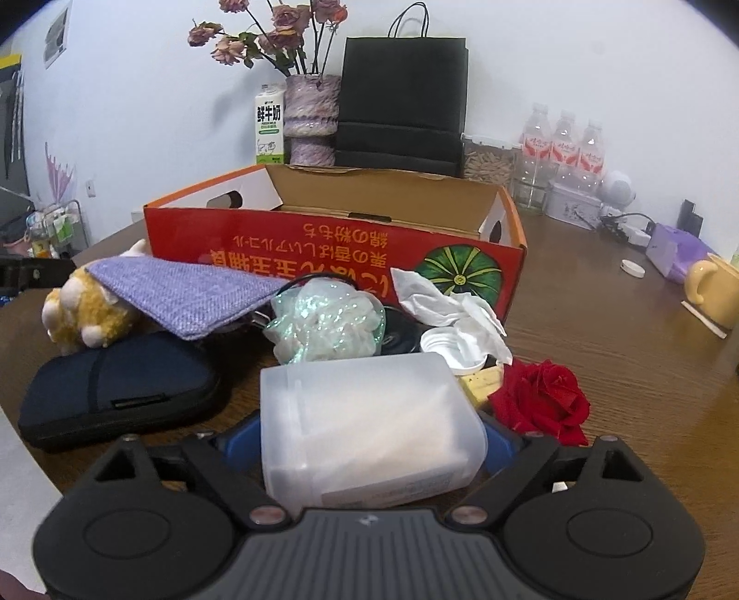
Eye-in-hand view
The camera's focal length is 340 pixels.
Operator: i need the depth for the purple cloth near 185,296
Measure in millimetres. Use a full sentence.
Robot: From where the picture was taken, the purple cloth near 185,296 is about 152mm away.
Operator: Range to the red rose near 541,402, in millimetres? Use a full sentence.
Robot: The distance from the camera to the red rose near 541,402 is 149mm.
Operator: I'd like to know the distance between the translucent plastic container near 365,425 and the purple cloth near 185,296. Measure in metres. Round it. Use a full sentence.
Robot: The real-world distance between the translucent plastic container near 365,425 and the purple cloth near 185,296 is approximately 0.11m.
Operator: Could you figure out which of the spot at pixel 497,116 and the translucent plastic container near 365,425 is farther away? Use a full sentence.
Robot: Of the pair the spot at pixel 497,116 and the translucent plastic container near 365,425, the one farther out is the spot at pixel 497,116.
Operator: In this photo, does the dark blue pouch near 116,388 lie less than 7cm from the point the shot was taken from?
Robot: no
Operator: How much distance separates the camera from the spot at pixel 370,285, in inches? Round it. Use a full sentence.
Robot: In camera coordinates, the spot at pixel 370,285 has a depth of 10in.
